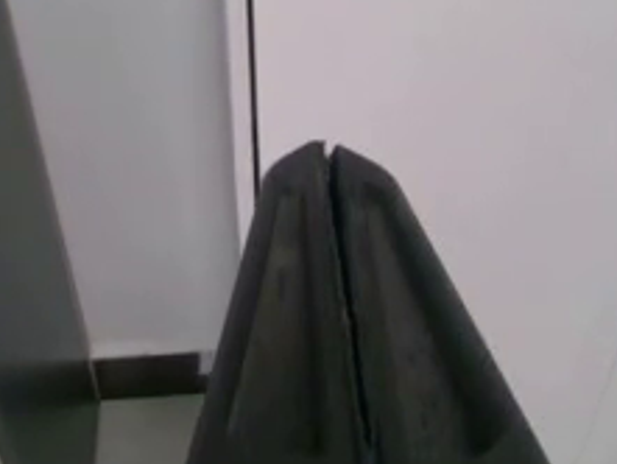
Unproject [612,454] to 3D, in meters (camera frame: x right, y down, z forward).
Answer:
(0.228, 0.167, 0.706)

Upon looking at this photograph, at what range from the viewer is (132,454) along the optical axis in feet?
3.132

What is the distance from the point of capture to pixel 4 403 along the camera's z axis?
0.619m

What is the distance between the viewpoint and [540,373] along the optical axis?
2.037ft

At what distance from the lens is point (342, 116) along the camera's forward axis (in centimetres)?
45.9

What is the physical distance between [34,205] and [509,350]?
396 mm

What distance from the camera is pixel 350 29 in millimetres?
425

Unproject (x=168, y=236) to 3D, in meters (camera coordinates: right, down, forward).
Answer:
(-0.133, 0.004, 0.855)

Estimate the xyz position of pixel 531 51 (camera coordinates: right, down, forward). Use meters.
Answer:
(0.106, -0.086, 0.442)

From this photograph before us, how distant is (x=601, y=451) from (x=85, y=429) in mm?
482

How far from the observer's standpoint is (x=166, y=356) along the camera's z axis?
96.4cm

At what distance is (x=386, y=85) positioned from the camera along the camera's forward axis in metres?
0.448

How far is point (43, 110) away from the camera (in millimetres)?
749

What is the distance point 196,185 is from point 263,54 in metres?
0.394

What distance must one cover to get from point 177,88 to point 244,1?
33.9cm

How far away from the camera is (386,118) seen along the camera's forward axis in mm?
462
